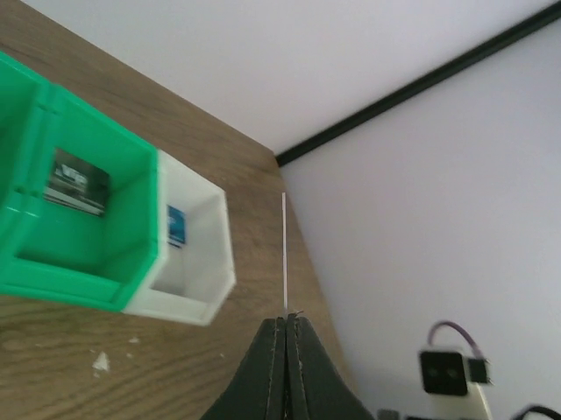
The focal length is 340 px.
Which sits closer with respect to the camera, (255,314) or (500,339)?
(255,314)

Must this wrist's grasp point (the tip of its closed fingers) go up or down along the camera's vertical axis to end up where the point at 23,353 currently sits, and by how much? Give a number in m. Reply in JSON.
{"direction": "down", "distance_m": 0.079}

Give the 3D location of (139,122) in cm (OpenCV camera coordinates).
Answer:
(-22.2, -14.0, 52.6)

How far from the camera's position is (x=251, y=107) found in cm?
77.9

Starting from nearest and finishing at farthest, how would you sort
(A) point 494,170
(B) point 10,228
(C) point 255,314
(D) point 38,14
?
1. (B) point 10,228
2. (D) point 38,14
3. (C) point 255,314
4. (A) point 494,170

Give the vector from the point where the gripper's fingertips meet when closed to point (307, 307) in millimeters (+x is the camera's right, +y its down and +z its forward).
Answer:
(50, 174, 663)

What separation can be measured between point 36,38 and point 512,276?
0.930m

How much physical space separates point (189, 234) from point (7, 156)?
24.7 centimetres

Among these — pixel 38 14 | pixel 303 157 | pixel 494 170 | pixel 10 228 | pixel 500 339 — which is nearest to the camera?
pixel 10 228

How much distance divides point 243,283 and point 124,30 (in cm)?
43.6

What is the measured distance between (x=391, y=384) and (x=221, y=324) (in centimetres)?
53.4

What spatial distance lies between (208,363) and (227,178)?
0.364 m

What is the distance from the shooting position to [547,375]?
68.4 cm

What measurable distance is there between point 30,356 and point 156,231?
0.470 ft

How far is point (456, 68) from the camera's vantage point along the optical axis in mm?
842

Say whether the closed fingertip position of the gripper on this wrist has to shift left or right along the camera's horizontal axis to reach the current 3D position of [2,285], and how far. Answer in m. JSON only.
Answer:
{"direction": "left", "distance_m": 0.207}

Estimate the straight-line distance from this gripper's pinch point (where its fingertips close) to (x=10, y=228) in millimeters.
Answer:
241

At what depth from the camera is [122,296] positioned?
32.3cm

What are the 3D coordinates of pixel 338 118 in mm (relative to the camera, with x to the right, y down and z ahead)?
(151, -261, 945)

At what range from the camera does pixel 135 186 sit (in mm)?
382

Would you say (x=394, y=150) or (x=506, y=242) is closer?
(x=506, y=242)

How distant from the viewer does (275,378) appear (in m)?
0.066

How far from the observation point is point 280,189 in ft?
3.022

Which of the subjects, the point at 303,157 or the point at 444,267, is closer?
the point at 444,267

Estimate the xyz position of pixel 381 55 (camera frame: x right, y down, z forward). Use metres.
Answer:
(0.217, -0.350, 0.756)

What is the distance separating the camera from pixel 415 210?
84.9 cm

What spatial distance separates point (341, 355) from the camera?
2.664 ft
